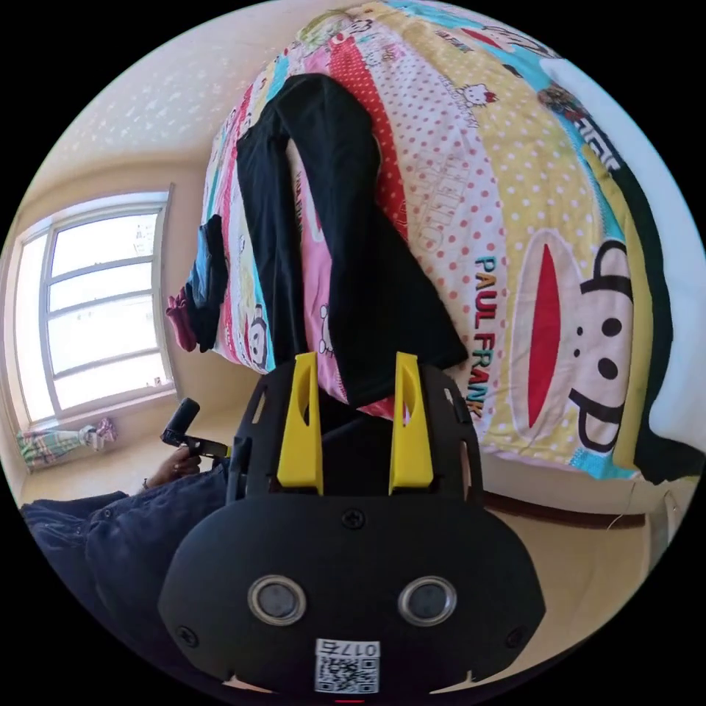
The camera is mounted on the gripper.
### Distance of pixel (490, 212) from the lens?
Roughly 13.6 cm.

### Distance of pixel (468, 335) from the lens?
Roughly 18.0 cm.

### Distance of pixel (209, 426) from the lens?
Roughly 136.3 cm.

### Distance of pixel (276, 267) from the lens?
Roughly 36.3 cm.

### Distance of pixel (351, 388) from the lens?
Roughly 25.0 cm.

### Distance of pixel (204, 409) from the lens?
Roughly 147.5 cm.

